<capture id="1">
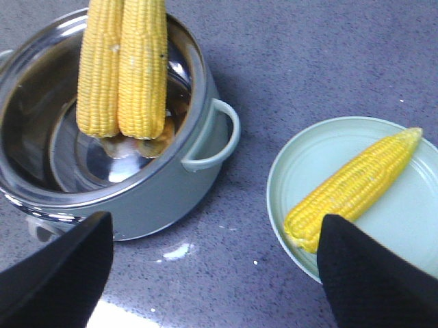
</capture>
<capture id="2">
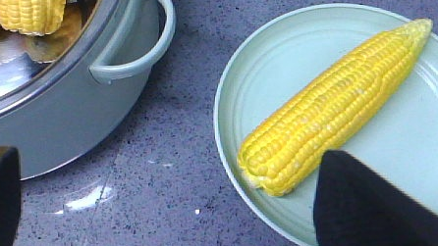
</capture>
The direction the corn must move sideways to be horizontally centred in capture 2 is left.
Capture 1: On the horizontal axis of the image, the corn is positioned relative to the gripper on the right.
